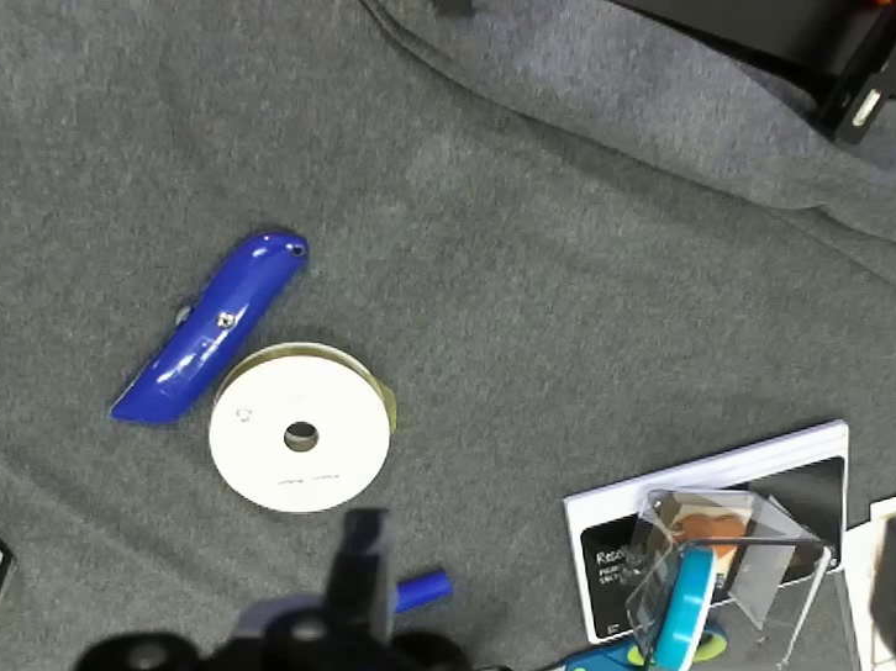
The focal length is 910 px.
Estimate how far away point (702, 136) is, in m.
0.482
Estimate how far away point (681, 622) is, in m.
0.536
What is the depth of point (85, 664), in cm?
10.6
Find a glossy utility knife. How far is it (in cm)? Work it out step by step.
Position in the image: (193, 362)
Opposite edges: (143, 423), (289, 232)
Size in pixels = √((289 − 143)² + (423 − 232)²) = 240 px
Physical size ≈ 13.6 cm
Distance = focal length × physical size ÷ size in pixels = 910 × 13.6 ÷ 240 = 51.6 cm
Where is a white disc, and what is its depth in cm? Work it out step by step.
Position in the image: (302, 429)
Opposite edges: (212, 418), (387, 449)
Size in pixels = √((387 − 212)² + (449 − 418)²) = 178 px
Physical size ≈ 10.0 cm
Distance = focal length × physical size ÷ size in pixels = 910 × 10.0 ÷ 178 = 51.1 cm
